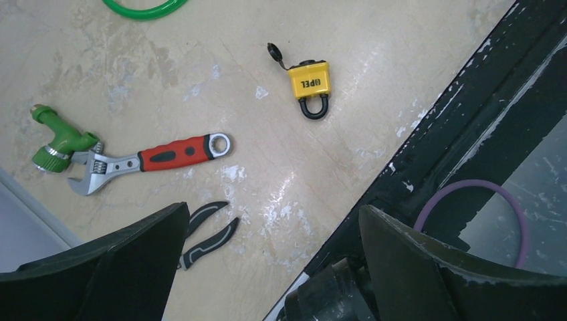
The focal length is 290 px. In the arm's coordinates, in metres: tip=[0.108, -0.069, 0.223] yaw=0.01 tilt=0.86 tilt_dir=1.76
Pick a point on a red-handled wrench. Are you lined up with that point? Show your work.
Red-handled wrench: pixel (188, 152)
Going straight down, the gripper lands at: (315, 182)
Gap right in the image ≈ -0.164 m
Gap up in the image ≈ 0.039 m
Image right, in the arm's axes = (cos(yaw), sin(yaw)) = (cos(0.01), sin(0.01)) = (1.000, 0.010)
Image up, in the arm's axes = (-sin(yaw), cos(yaw)) = (-0.010, 1.000)
Move = gap right × image right + gap up × image up = -0.164 × (1.000, 0.010) + 0.039 × (-0.010, 1.000) = (-0.164, 0.037) m
Target = tip + move = (0.108, -0.069) + (-0.164, 0.037) = (-0.056, -0.032) m
Distance to move = √((-0.164)² + 0.037²) = 0.168 m
Lined up (within 0.02 m)? 0.168 ≥ 0.02, so no
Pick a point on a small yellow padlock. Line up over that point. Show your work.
Small yellow padlock: pixel (307, 73)
Going straight down, the gripper lands at: (315, 182)
Gap right in the image ≈ -0.005 m
Gap up in the image ≈ 0.127 m
Image right, in the arm's axes = (cos(yaw), sin(yaw)) = (cos(0.01), sin(0.01)) = (1.000, 0.010)
Image up, in the arm's axes = (-sin(yaw), cos(yaw)) = (-0.010, 1.000)
Move = gap right × image right + gap up × image up = -0.005 × (1.000, 0.010) + 0.127 × (-0.010, 1.000) = (-0.006, 0.127) m
Target = tip + move = (0.108, -0.069) + (-0.006, 0.127) = (0.102, 0.058) m
Distance to move = √((-0.006)² + 0.127²) = 0.127 m
Lined up already (within 0.02 m)? 0.127 ≥ 0.02, so no
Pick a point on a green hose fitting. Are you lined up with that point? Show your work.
Green hose fitting: pixel (52, 157)
Going straight down, the gripper lands at: (315, 182)
Gap right in the image ≈ -0.362 m
Gap up in the image ≈ 0.031 m
Image right, in the arm's axes = (cos(yaw), sin(yaw)) = (cos(0.01), sin(0.01)) = (1.000, 0.010)
Image up, in the arm's axes = (-sin(yaw), cos(yaw)) = (-0.010, 1.000)
Move = gap right × image right + gap up × image up = -0.362 × (1.000, 0.010) + 0.031 × (-0.010, 1.000) = (-0.362, 0.027) m
Target = tip + move = (0.108, -0.069) + (-0.362, 0.027) = (-0.254, -0.042) m
Distance to move = √((-0.362)² + 0.027²) = 0.363 m
Lined up (within 0.02 m)? 0.363 ≥ 0.02, so no
